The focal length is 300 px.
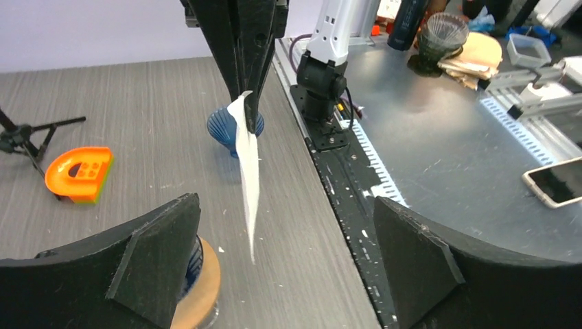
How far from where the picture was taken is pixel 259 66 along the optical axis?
20.0 cm

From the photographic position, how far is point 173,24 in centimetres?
69.4

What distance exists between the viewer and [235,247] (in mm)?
454

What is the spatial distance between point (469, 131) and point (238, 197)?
0.523 metres

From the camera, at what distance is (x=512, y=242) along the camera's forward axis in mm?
493

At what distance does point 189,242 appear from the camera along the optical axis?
137mm

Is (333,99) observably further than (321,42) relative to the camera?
Yes

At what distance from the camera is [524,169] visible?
596 mm

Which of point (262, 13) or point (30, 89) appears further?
point (30, 89)

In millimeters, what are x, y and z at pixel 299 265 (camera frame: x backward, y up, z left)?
(-444, -149, -13)

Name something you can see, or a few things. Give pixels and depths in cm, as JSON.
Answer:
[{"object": "filter", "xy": [248, 157], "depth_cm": 22.7}]

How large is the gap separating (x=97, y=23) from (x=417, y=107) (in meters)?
0.743

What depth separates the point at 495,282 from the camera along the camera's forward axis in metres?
0.062

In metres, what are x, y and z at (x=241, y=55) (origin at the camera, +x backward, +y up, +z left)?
(-0.195, 0.073, 0.033)

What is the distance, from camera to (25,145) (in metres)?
0.469

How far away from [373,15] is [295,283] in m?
0.736

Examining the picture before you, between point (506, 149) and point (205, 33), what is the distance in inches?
26.90

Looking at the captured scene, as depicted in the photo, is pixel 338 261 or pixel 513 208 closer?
pixel 338 261
